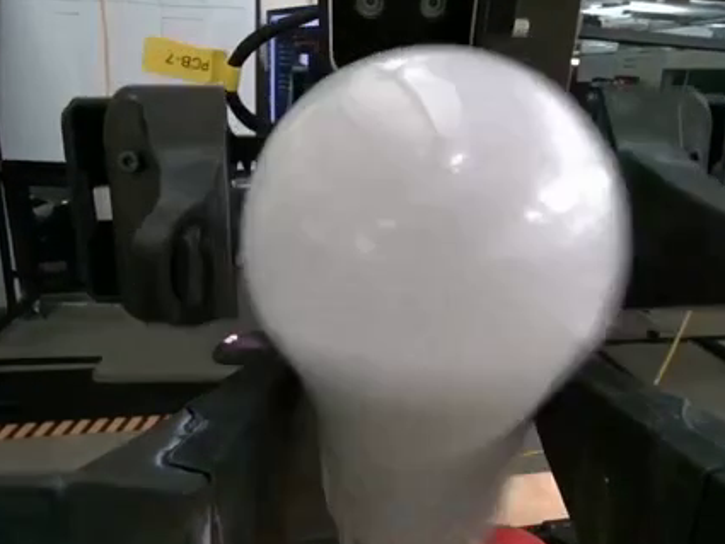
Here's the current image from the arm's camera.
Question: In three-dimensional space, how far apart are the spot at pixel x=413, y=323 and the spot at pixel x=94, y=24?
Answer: 3.0 metres

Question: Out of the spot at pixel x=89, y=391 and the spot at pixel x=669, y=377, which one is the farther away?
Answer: the spot at pixel x=669, y=377

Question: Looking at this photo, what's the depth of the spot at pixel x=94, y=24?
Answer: 2.6 metres

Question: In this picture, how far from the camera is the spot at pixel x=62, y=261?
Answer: 3.2 metres

